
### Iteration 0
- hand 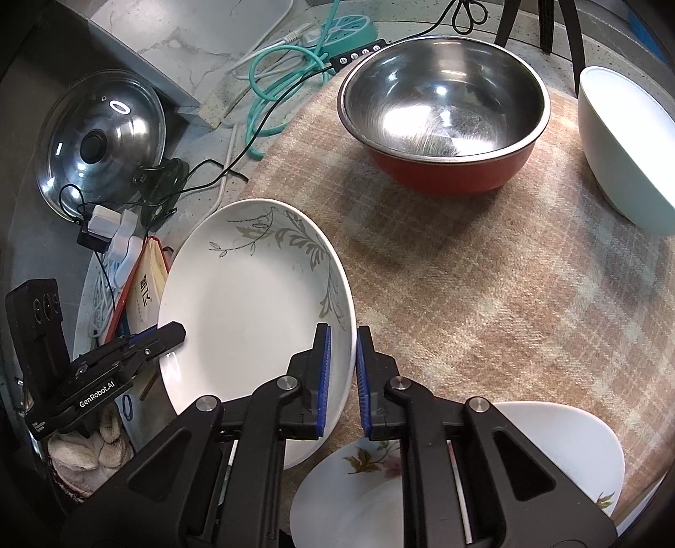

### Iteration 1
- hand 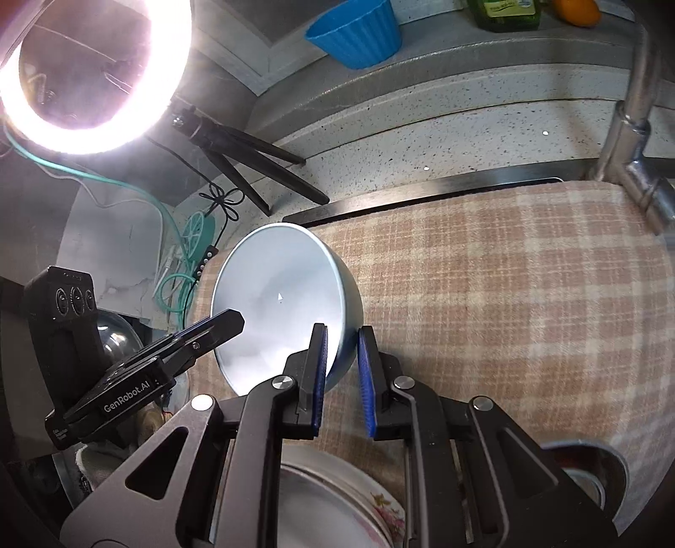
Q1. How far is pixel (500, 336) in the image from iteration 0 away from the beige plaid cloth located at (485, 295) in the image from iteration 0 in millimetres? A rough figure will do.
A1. It comes to 22 mm.

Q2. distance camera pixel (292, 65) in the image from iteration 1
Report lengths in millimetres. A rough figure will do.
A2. Pixel (292, 65) in the image from iteration 1 sits about 313 mm away.

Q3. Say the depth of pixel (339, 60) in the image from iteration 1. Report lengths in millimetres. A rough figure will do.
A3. Its depth is about 237 mm.

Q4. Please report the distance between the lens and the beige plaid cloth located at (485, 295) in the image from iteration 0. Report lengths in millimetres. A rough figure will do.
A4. It's about 116 mm away.

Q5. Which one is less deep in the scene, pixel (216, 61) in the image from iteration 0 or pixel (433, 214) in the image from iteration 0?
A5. Closer: pixel (433, 214) in the image from iteration 0

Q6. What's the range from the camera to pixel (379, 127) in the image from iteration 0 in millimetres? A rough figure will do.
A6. 131 mm from the camera.

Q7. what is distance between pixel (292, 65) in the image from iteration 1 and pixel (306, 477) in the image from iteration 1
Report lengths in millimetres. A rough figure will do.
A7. Roughly 506 mm in a straight line.

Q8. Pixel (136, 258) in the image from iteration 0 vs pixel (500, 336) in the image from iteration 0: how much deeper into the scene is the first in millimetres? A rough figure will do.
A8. Something like 221 mm.

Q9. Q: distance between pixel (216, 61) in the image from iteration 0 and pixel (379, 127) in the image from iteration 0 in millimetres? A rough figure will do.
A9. That's roughly 360 mm.

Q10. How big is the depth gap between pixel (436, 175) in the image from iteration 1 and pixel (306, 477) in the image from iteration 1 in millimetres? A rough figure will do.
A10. 103 mm, approximately.

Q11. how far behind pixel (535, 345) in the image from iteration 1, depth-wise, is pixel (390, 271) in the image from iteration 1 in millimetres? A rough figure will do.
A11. Approximately 80 mm.

